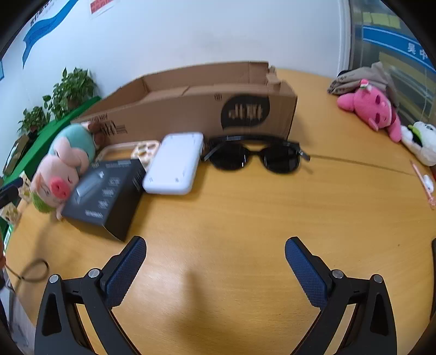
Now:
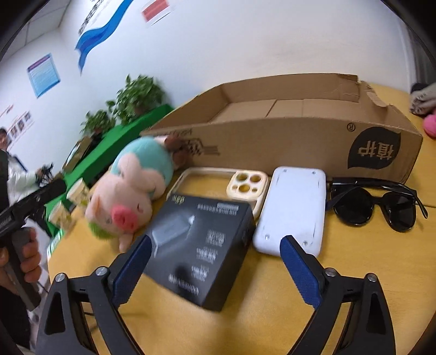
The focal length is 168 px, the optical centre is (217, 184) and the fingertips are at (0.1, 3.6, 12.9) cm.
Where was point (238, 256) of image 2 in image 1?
[133, 196]
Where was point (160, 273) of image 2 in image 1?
[80, 212]
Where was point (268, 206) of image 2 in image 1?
[155, 161]
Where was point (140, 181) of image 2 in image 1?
[70, 158]
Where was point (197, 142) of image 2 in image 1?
[111, 124]
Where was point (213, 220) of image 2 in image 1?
[114, 171]
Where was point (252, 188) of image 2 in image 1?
[148, 153]
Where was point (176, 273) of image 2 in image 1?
[90, 208]
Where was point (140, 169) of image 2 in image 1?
[69, 148]
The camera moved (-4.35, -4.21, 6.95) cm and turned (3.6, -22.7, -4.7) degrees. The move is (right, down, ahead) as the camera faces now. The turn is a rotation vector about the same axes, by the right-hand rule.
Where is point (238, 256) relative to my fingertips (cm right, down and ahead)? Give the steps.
Same point in image 1: (133, 196)
Lens distortion: too large to triangulate
Depth by eye ≈ 13.8 cm
Right of the camera ≈ 1.9 cm
Down from the camera ≈ 6.3 cm
From the fingertips = (right, down, depth) − fingertips = (1.9, 6.3, 13.8) − (0.1, 3.6, 12.9) = (1.8, 2.7, 0.9) cm
Is that point where the fingertips would close? no
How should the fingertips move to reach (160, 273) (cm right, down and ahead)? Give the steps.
Same point in image 1: (80, 212)
Lens distortion: too large to triangulate
Depth by eye ≈ 12.2 cm
Right of the camera ≈ -4.8 cm
Down from the camera ≈ 7.5 cm
From the fingertips = (right, down, depth) − fingertips = (-4.8, 7.5, 12.2) − (0.1, 3.6, 12.9) = (-4.9, 3.9, -0.7) cm
Is that point where the fingertips would close? no
